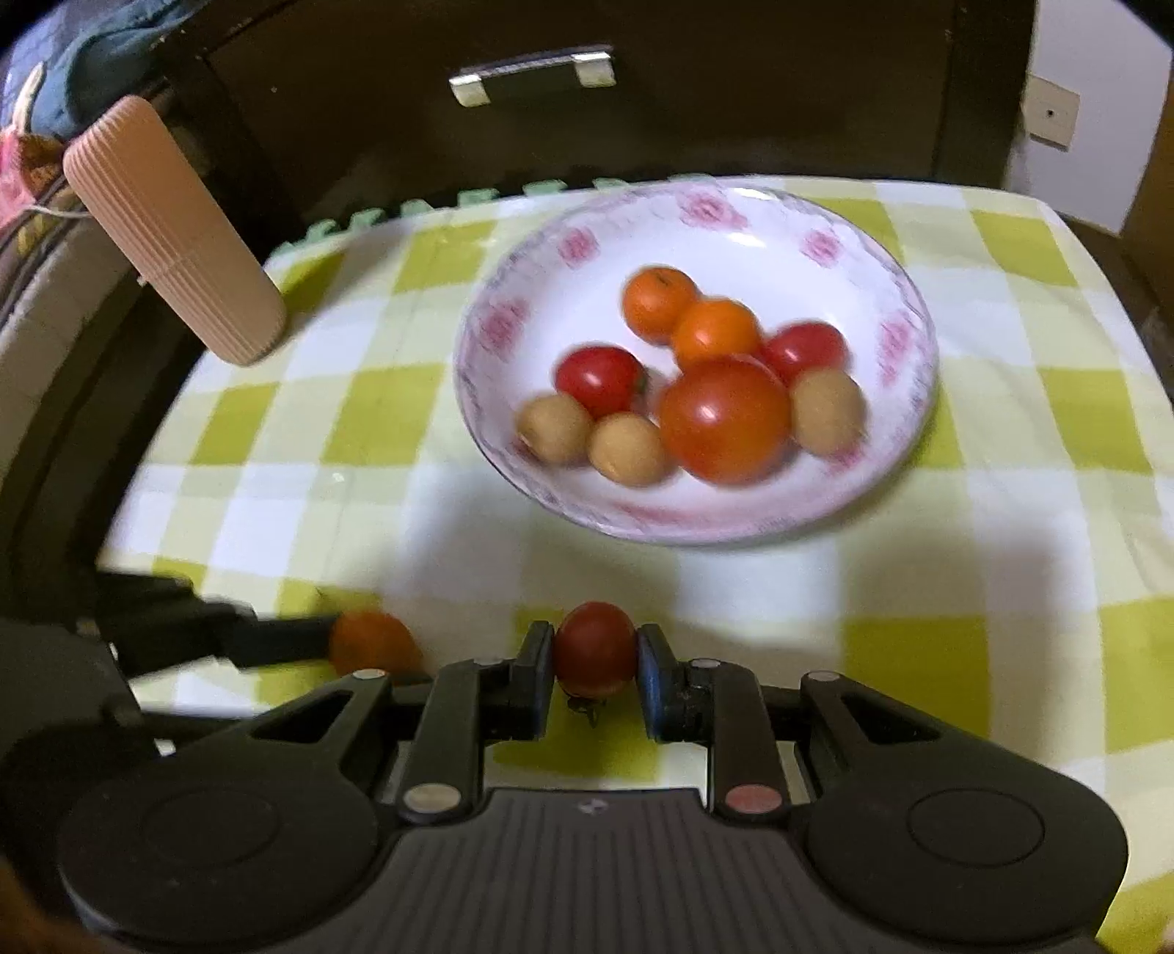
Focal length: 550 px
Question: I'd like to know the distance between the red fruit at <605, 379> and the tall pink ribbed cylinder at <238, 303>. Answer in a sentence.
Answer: Taking depth into account, the red fruit at <605, 379> and the tall pink ribbed cylinder at <238, 303> are 22.6 cm apart.

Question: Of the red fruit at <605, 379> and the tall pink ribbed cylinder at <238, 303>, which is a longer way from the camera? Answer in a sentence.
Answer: Measured from the camera, the farther of the red fruit at <605, 379> and the tall pink ribbed cylinder at <238, 303> is the tall pink ribbed cylinder.

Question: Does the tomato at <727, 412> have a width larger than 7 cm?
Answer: no

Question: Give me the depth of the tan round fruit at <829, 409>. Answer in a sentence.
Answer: The tan round fruit at <829, 409> appears at a camera distance of 15.8 cm.

